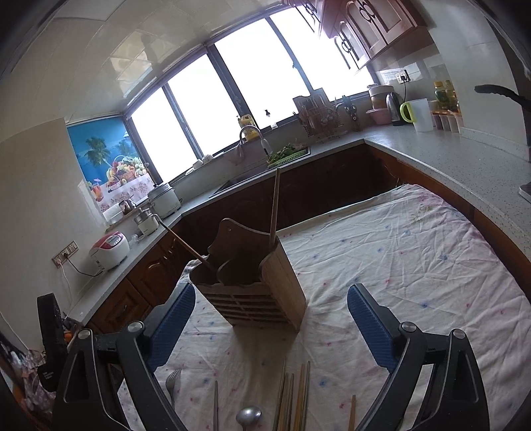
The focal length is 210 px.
**What's the slatted wooden holder at column 255, row 287's width?**
16.8 cm

**Please report the distance between the lens and the wooden stick at column 271, row 229.**
27.0 cm

**How much is the distance from the wooden stick at column 271, row 229 to the slatted wooden holder at column 255, row 287?**
7.9 cm

**distance from camera to the slatted wooden holder at column 255, row 287?**
25.3 cm

